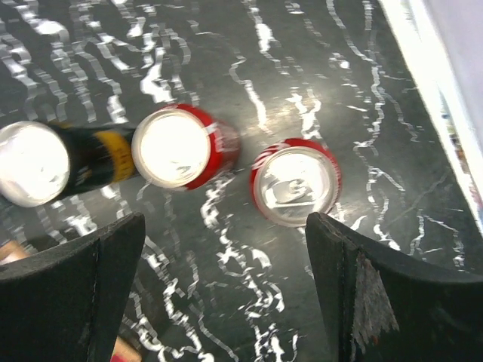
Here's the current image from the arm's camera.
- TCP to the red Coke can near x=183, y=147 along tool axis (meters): 0.068
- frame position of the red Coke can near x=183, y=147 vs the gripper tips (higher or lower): higher
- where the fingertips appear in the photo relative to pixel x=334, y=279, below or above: above
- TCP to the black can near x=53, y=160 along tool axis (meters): 0.049
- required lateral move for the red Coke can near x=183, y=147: left
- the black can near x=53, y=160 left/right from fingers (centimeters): left by 11.0
